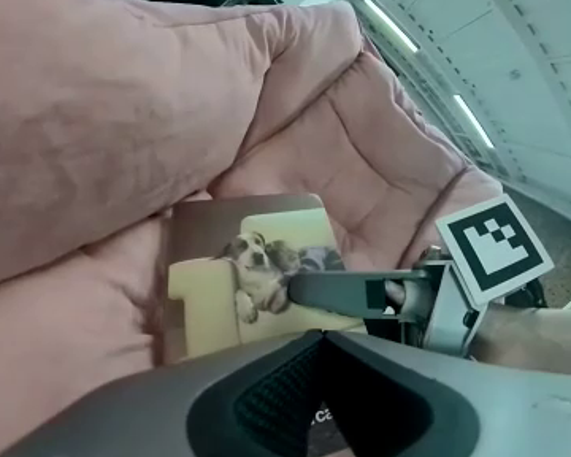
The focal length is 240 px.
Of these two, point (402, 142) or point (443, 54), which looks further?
point (443, 54)

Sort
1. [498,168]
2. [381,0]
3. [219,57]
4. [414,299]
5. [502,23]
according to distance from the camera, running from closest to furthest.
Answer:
1. [414,299]
2. [219,57]
3. [502,23]
4. [381,0]
5. [498,168]

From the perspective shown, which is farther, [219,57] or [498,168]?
[498,168]

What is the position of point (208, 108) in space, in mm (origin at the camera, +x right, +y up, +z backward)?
(-81, 121, -227)

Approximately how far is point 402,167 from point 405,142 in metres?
0.06

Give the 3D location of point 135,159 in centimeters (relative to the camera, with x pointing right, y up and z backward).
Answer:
(-11.1, 4.9, -16.2)

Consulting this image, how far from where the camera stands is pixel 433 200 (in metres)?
0.48

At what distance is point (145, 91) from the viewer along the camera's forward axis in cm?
14.0

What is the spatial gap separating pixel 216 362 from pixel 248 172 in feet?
1.12

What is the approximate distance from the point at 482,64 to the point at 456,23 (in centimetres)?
75.8

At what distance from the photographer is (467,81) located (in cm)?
303.6

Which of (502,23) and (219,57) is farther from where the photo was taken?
(502,23)

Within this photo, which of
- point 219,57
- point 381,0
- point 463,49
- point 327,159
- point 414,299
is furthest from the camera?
point 381,0

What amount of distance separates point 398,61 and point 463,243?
540.5cm

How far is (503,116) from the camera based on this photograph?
2849mm

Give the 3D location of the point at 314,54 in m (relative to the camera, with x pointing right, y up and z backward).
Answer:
(0.043, 0.305, -0.360)

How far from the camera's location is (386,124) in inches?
17.63

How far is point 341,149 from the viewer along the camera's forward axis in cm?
45.6

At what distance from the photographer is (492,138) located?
11.268ft

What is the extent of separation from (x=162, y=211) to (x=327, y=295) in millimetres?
200

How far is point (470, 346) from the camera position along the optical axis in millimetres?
113

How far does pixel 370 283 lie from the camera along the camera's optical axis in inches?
6.47

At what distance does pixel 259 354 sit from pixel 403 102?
55.9 cm
